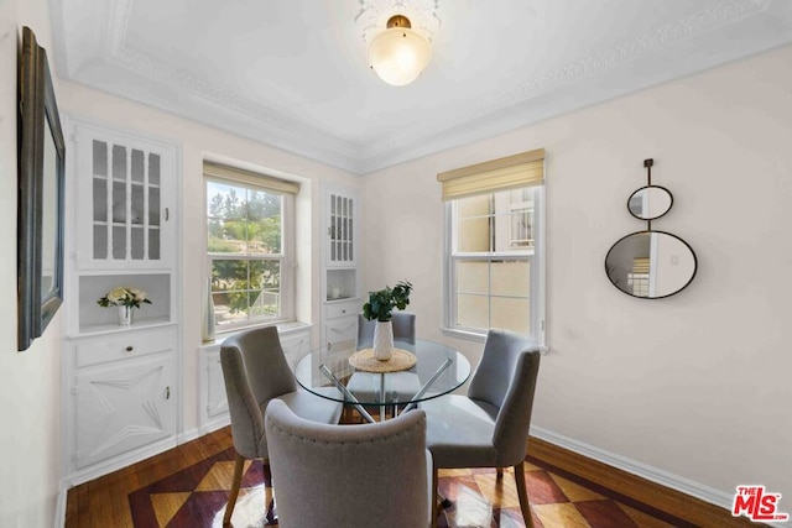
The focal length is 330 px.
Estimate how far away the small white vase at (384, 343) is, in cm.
197.8
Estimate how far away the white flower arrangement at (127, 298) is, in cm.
217.8
